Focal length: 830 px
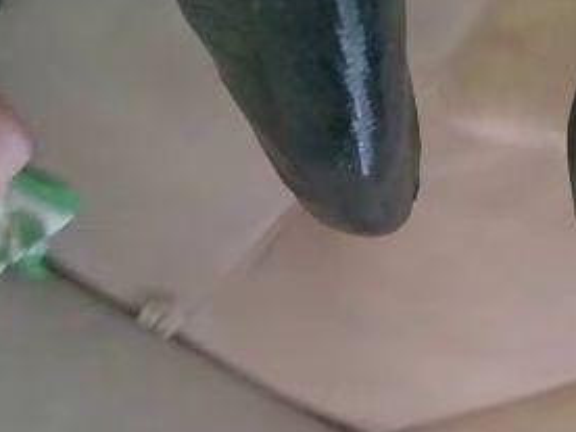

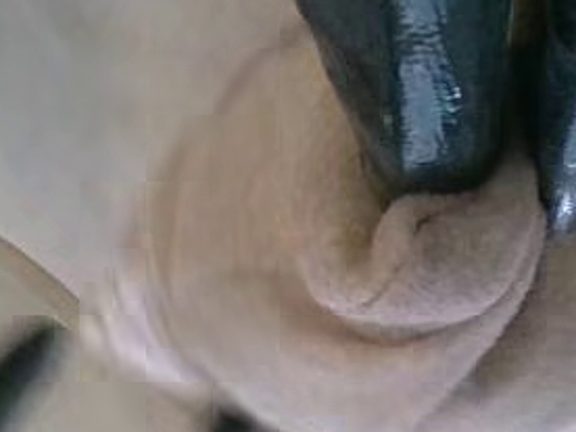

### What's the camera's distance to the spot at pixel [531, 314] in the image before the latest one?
23.6 inches

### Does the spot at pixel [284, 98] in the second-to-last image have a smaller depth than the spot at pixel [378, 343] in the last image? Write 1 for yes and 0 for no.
1

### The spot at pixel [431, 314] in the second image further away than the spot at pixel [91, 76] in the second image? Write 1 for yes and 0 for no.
0

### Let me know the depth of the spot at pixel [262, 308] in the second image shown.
4.3 inches

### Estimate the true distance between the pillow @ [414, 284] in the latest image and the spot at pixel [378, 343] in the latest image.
0.7 inches

